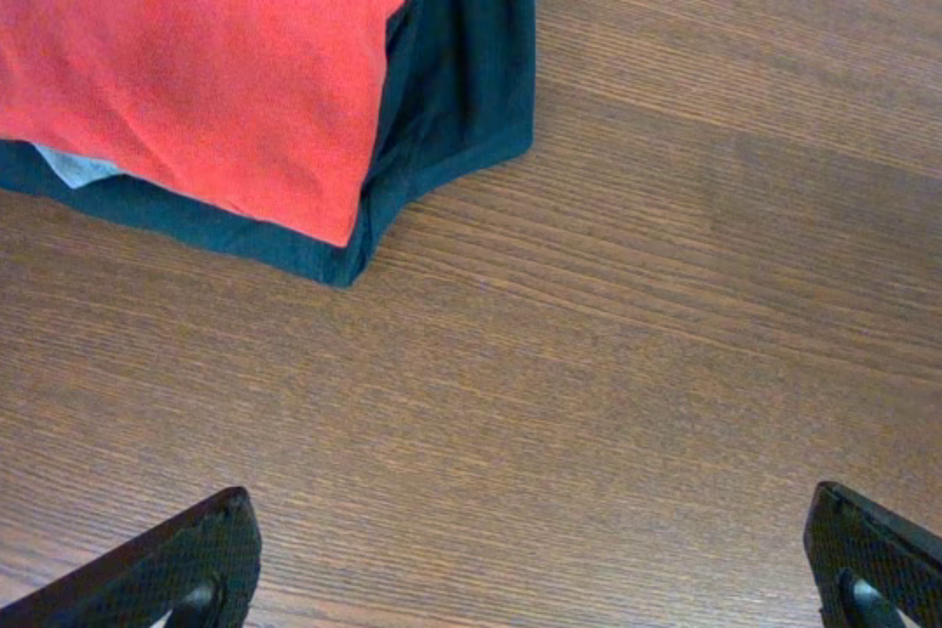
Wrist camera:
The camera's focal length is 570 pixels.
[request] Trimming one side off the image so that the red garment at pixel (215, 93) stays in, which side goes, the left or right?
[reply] Right
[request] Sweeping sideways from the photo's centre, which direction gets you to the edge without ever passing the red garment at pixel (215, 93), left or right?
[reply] Right
